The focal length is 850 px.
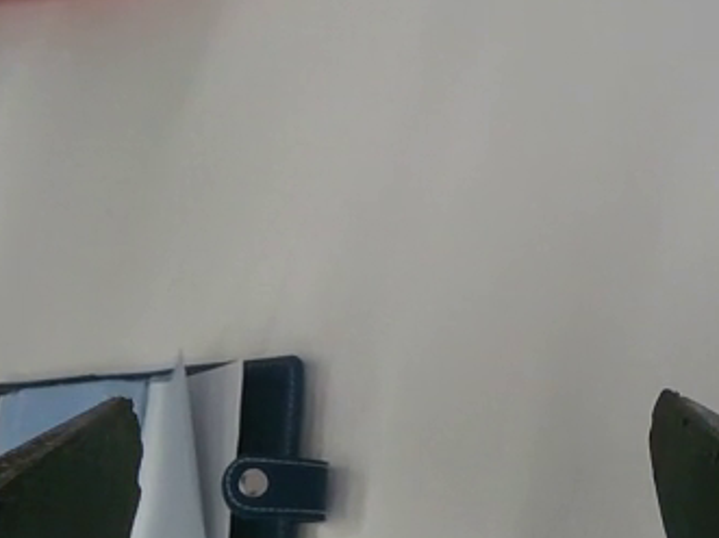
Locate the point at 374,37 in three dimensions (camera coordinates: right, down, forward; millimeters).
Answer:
(8, -106, 394)

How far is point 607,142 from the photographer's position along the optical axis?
330mm

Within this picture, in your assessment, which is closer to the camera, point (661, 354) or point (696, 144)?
point (661, 354)

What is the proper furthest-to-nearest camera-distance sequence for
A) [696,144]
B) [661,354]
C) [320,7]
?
1. [320,7]
2. [696,144]
3. [661,354]

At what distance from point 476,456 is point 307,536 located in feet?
0.231

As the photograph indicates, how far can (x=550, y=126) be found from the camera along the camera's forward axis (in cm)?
34.2

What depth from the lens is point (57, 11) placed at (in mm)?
489

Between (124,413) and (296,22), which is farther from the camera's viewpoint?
(296,22)

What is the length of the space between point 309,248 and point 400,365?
0.069 m

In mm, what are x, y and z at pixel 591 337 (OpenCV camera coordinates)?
(84, 25, 302)

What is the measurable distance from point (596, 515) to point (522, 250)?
4.05 inches

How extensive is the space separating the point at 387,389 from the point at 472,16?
0.171 metres

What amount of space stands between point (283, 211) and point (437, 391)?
11.1 cm

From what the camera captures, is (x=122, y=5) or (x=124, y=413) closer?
(x=124, y=413)

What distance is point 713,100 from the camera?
0.319m

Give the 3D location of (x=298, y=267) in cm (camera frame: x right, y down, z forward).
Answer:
(-2.5, 0.0, 36.2)

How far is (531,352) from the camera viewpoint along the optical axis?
0.309 metres

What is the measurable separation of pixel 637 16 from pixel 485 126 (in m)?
0.077

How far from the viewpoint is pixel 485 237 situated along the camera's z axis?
0.333 meters

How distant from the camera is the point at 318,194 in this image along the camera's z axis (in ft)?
1.224

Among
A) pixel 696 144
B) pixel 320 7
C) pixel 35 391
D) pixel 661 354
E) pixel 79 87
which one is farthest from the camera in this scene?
pixel 79 87

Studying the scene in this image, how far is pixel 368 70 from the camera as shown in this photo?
0.389 meters

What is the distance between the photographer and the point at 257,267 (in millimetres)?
370
